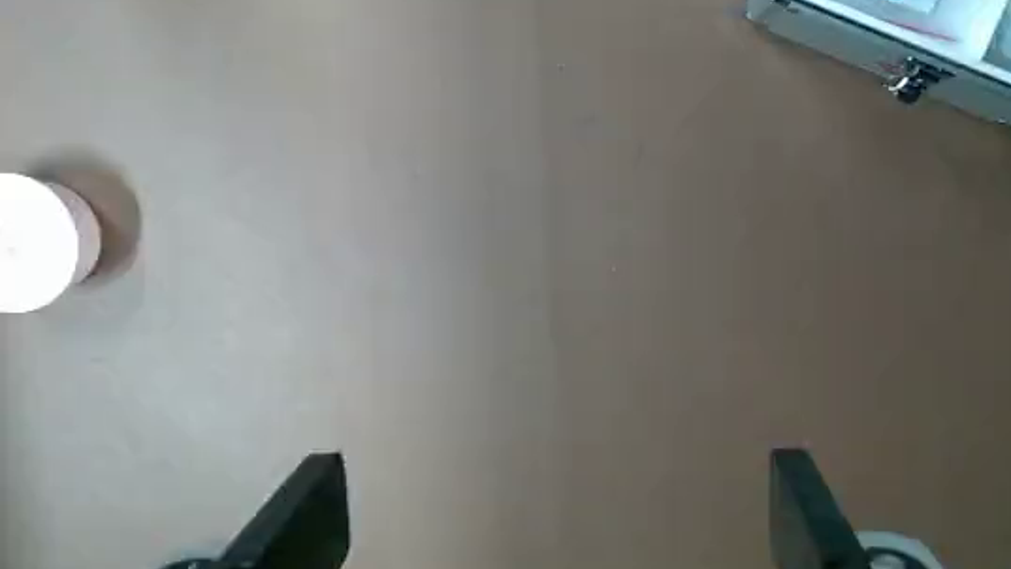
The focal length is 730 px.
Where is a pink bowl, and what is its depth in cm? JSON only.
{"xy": [29, 242], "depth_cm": 64.6}
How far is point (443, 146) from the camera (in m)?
0.632
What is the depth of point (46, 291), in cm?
63.3
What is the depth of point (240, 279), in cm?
65.2
